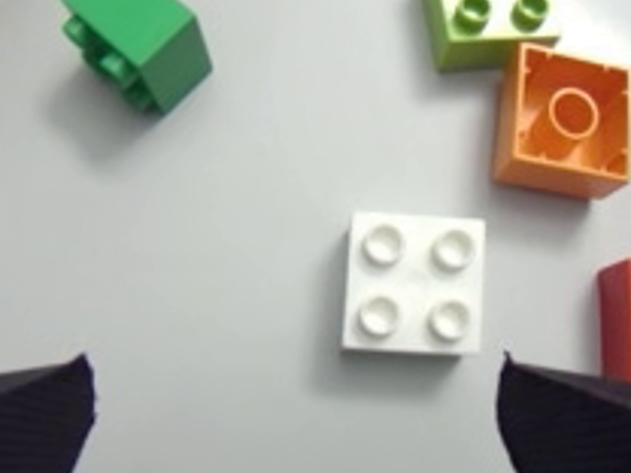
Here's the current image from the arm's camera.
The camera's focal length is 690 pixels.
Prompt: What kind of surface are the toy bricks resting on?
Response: The toy bricks are resting on a plain, smooth, light grey surface.

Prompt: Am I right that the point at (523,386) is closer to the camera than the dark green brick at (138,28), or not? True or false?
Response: true

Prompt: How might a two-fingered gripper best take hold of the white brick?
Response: It should close its fingers on two opposite flat sides of the brick, keeping clear of the studs on top.

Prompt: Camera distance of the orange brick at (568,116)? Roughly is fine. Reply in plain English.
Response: I'd say 168 millimeters.

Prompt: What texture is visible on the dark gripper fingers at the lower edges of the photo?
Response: The dark gripper fingers have a ribbed texture of fine parallel ridges.

